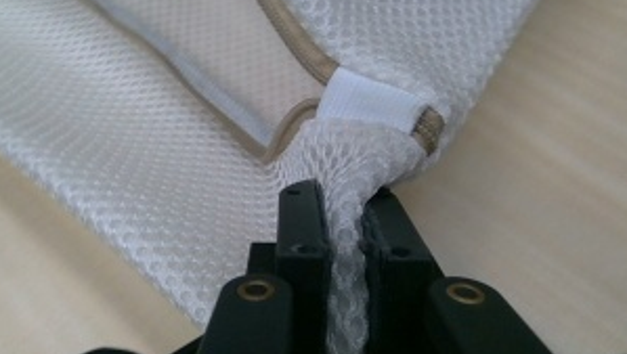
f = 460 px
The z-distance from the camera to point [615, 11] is 18 cm.
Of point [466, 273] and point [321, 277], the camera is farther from point [466, 273].
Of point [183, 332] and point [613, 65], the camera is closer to point [183, 332].
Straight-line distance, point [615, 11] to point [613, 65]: 3 cm.
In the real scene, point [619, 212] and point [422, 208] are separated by 6 cm, point to point.
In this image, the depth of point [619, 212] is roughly 14 cm.
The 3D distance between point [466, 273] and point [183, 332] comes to 8 cm.
